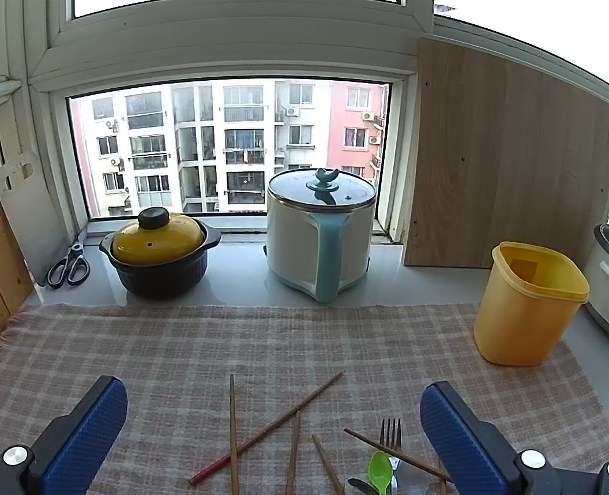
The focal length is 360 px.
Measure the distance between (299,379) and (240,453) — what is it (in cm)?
11.9

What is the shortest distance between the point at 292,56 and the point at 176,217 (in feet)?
1.08

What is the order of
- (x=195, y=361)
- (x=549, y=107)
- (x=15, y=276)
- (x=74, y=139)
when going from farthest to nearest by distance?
(x=74, y=139)
(x=549, y=107)
(x=15, y=276)
(x=195, y=361)

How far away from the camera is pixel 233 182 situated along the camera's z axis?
704 millimetres

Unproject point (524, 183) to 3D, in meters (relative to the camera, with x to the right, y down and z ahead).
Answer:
(0.433, -0.134, 0.594)

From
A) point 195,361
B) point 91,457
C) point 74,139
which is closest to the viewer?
point 91,457

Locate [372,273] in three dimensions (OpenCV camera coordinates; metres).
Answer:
(0.121, 0.045, 0.617)

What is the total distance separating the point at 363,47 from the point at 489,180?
1.068 ft

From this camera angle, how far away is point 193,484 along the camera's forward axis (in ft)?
0.90

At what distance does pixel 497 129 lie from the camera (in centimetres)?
55.6

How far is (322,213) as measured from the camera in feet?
1.57

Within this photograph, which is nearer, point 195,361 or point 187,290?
point 195,361

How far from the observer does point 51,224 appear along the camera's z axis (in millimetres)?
571

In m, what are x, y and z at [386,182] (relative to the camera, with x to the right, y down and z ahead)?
(0.164, -0.131, 0.695)

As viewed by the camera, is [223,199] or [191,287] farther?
[223,199]

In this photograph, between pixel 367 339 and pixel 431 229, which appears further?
pixel 431 229

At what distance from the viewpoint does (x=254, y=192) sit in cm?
71.9

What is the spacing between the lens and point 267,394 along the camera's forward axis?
382mm

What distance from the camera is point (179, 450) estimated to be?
1.005 feet

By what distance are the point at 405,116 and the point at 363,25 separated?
0.18 m

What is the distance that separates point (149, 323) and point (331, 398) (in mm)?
275

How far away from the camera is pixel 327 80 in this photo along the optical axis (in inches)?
24.22

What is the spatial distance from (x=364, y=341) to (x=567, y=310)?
0.929 feet
